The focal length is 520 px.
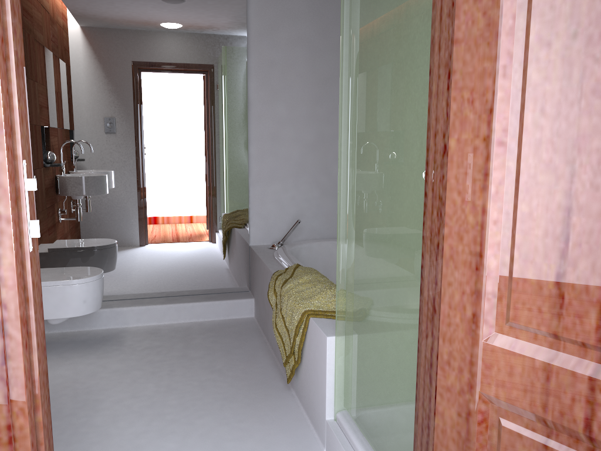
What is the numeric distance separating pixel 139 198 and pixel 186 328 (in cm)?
88

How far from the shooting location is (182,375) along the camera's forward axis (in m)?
2.60

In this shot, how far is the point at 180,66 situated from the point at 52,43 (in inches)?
29.2

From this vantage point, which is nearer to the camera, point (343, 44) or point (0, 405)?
point (0, 405)

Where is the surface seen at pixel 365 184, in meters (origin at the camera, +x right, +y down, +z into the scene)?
(0.21, -0.13, 1.64)

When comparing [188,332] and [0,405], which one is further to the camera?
[188,332]

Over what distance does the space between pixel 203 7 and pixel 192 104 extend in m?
0.60

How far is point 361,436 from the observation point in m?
1.77

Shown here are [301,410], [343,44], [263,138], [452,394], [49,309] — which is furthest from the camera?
[263,138]

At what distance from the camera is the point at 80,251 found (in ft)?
10.8

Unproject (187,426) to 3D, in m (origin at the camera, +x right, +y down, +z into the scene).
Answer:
(-0.46, 0.82, 2.14)

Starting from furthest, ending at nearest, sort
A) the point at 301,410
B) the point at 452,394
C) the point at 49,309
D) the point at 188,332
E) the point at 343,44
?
the point at 188,332 → the point at 49,309 → the point at 301,410 → the point at 343,44 → the point at 452,394

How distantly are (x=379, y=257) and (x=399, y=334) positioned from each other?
0.79 feet

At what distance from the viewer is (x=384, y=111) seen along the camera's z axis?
1.49m

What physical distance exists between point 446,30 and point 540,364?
0.58 m

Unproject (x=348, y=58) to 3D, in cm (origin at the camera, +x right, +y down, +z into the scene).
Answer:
(16, -56, 174)

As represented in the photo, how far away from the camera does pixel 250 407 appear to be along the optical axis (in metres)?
2.29

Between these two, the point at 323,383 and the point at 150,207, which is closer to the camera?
the point at 323,383

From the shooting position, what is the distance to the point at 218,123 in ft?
11.1

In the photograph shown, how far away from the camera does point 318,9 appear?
347 centimetres

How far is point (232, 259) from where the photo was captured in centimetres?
356

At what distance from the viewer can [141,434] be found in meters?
2.08

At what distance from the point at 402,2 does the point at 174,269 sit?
2.54 meters
